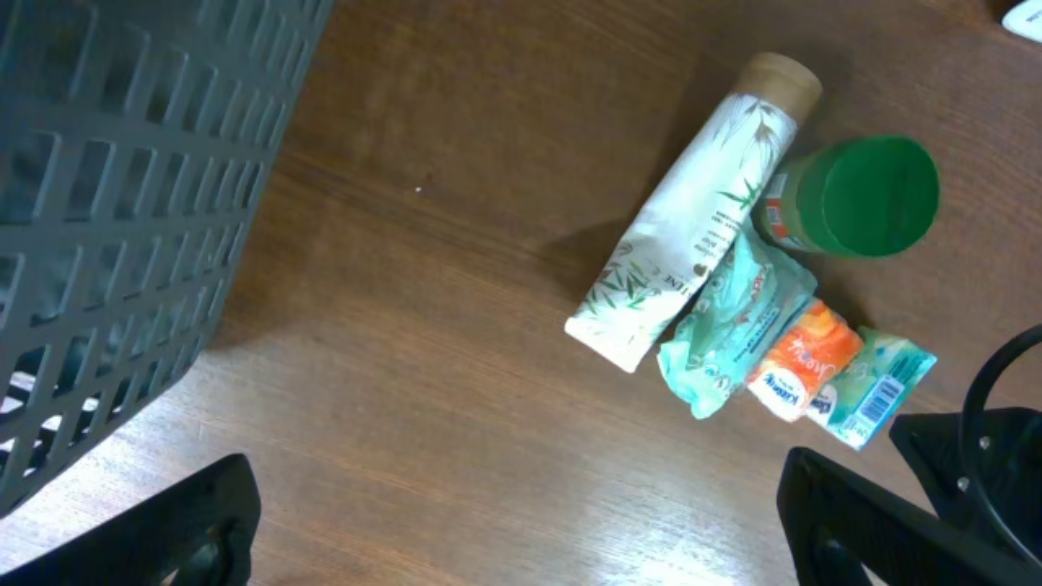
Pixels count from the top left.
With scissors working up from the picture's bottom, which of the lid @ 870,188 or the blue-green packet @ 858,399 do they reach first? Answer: The blue-green packet
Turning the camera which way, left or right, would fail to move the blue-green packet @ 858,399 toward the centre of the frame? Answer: Left
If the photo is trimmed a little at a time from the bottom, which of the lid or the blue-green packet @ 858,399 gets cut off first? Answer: The blue-green packet
